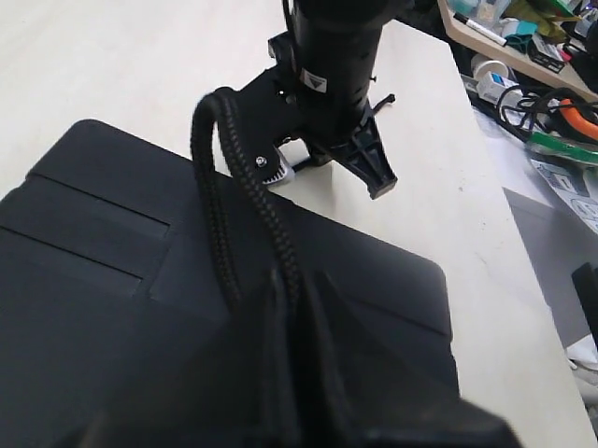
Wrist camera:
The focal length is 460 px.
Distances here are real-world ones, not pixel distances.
- What's the straight distance from pixel [423, 425] over to pixel [247, 376]?
- 1.0 in
- Is pixel [318, 111] in excess of 6.3 in from the lens? Write 1 for yes and 0 for no.
- 1
- Does this frame include the grey floor? Write 1 for yes and 0 for no.
- 1
